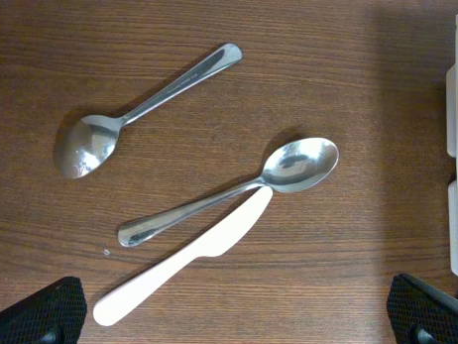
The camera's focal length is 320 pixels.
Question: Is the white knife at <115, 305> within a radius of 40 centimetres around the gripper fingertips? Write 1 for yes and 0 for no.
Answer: 1

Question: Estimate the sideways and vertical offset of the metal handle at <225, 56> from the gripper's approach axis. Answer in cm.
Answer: Shift 1.1 centimetres left and 4.5 centimetres up.

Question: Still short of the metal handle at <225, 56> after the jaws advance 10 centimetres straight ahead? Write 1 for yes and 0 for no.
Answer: 1

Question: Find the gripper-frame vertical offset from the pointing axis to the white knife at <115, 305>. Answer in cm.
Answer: It's 13.3 centimetres down in the gripper's frame.

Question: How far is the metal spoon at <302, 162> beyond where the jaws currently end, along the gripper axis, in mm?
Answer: 184 millimetres or so.

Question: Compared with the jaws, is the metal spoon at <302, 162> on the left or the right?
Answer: Hmm, right.

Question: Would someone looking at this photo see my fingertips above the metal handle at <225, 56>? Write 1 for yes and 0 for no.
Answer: 0.

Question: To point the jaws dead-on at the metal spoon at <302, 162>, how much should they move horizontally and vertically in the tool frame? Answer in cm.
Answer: Shift 5.5 centimetres right and 3.6 centimetres down.

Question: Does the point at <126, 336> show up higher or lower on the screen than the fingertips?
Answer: In the shot, the point at <126, 336> appears lower than the fingertips.

